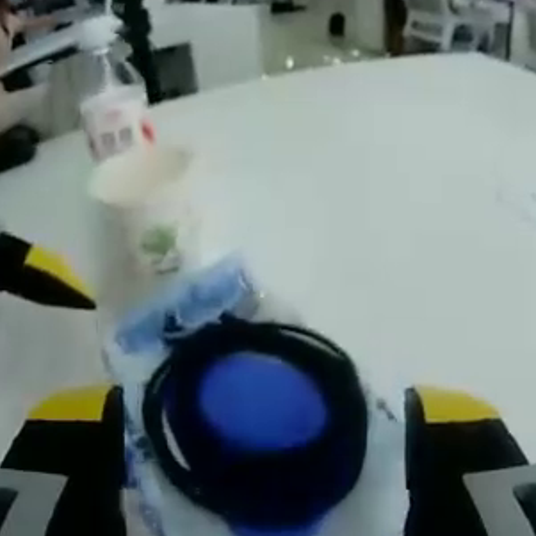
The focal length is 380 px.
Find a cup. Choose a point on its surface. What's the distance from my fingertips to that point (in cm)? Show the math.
Where the fingertips would meet: at (292, 380), depth ≈ 12.8 cm
Cup: at (155, 251), depth ≈ 23.3 cm
Ahead = object depth - fingertip depth = 23.3 - 12.8 = 10.5 cm
Right of the fingertips ≈ -7.8 cm
Down from the fingertips ≈ -3.9 cm
Distance = √(ahead² + right² + down²) = √(10.5² + (-7.8)² + (-3.9)²) = 13.6 cm
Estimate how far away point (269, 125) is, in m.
0.47
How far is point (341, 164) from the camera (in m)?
0.38
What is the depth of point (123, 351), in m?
0.20
